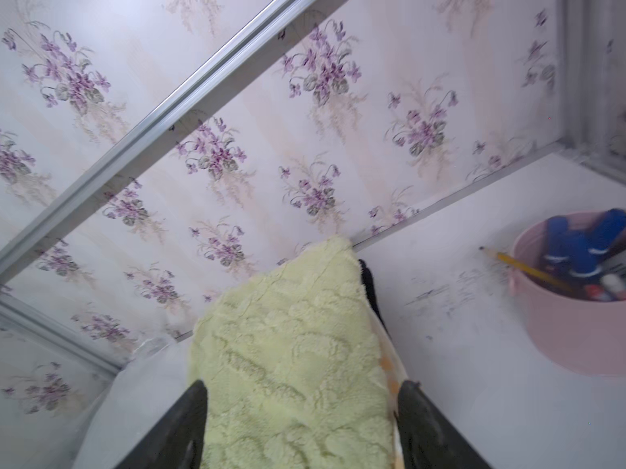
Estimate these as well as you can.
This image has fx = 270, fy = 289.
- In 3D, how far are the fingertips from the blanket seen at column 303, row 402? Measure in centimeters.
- ~18.6 cm.
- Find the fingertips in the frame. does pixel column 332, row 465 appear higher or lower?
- Lower.
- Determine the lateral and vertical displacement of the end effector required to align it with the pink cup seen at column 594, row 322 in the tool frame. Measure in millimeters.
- Right by 232 mm and down by 60 mm.
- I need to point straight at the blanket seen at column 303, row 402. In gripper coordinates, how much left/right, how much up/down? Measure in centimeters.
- Right by 0.6 cm and down by 15.4 cm.
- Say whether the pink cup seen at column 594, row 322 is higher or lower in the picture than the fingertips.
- Higher.
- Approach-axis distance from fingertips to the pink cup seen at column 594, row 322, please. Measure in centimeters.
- ~10.2 cm.
